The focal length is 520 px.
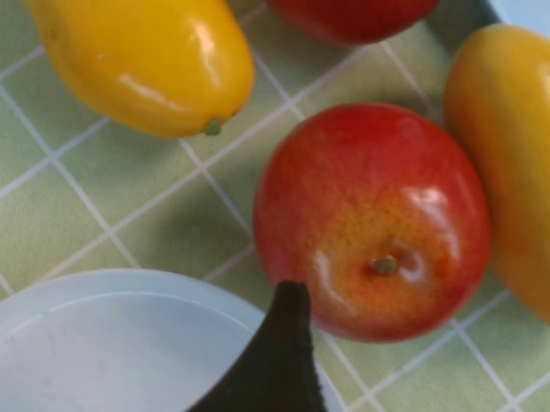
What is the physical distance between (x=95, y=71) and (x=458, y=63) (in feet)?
0.40

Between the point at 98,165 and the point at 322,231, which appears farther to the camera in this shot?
the point at 98,165

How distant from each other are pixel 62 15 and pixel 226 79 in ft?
0.18

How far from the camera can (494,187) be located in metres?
0.17

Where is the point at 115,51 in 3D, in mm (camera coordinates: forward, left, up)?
(169, 50, 52)

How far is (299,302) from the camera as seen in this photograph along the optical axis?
9.8cm

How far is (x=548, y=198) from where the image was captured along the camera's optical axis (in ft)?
0.53

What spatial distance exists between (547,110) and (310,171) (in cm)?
7.7

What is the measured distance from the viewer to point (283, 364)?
0.247ft

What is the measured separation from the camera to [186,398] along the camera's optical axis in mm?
218

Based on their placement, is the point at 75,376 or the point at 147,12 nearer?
the point at 147,12

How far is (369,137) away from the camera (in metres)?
0.15

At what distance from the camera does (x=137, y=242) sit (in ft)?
0.73

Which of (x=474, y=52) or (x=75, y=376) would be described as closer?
(x=474, y=52)

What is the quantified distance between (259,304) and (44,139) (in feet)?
0.38

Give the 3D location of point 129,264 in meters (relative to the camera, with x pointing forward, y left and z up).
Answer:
(0.222, 0.061, -0.022)

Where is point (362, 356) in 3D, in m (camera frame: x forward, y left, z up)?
(0.222, -0.039, -0.061)

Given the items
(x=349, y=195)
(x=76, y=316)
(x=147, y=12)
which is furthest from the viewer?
(x=76, y=316)

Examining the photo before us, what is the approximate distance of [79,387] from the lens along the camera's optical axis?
0.714ft

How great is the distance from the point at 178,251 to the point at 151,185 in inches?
1.21

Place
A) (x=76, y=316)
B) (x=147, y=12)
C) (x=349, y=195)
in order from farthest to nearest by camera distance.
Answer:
(x=76, y=316)
(x=147, y=12)
(x=349, y=195)

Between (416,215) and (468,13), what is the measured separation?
0.414ft

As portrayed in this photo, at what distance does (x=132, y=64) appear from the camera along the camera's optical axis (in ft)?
0.56
